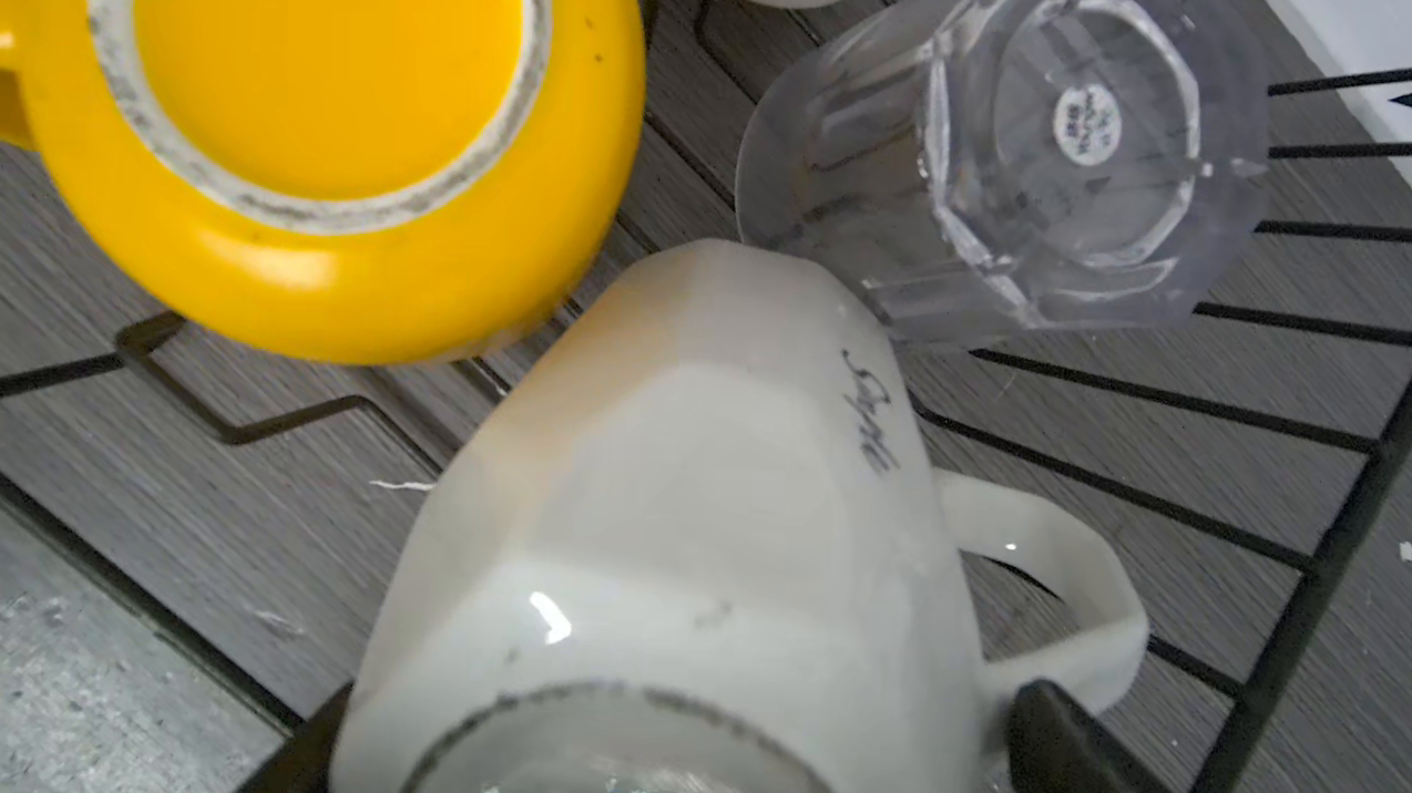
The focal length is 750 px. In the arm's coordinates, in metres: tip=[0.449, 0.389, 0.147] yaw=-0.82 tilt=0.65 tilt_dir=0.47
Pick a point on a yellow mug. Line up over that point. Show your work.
Yellow mug: pixel (329, 12)
Going straight down, the gripper lands at: (714, 714)
Error right in the picture ≈ -0.049 m
Error up in the picture ≈ 0.077 m
Picture right, in the arm's axes = (cos(yaw), sin(yaw)) = (cos(-0.82), sin(-0.82)) = (0.682, -0.731)
Picture up, in the arm's axes = (-sin(yaw), cos(yaw)) = (0.731, 0.682)
Move = error right × picture right + error up × picture up = -0.049 × (0.682, -0.731) + 0.077 × (0.731, 0.682) = (0.023, 0.088) m
New position = tip + move = (0.449, 0.389) + (0.023, 0.088) = (0.472, 0.477) m
Distance to move = √(0.023² + 0.088²) = 0.091 m
Lined up to begin with (within 0.02 m)? 0.091 ≥ 0.02, so no
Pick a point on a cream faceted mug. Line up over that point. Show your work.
Cream faceted mug: pixel (666, 541)
Going straight down, the gripper lands at: (714, 714)
Error right in the picture ≈ -0.011 m
Error up in the picture ≈ 0.024 m
Picture right, in the arm's axes = (cos(yaw), sin(yaw)) = (cos(-0.82), sin(-0.82)) = (0.682, -0.731)
Picture up, in the arm's axes = (-sin(yaw), cos(yaw)) = (0.731, 0.682)
Move = error right × picture right + error up × picture up = -0.011 × (0.682, -0.731) + 0.024 × (0.731, 0.682) = (0.010, 0.024) m
New position = tip + move = (0.449, 0.389) + (0.010, 0.024) = (0.459, 0.413) m
Distance to move = √(0.010² + 0.024²) = 0.026 m
Lined up to begin with (within 0.02 m)? 0.026 ≥ 0.02, so no
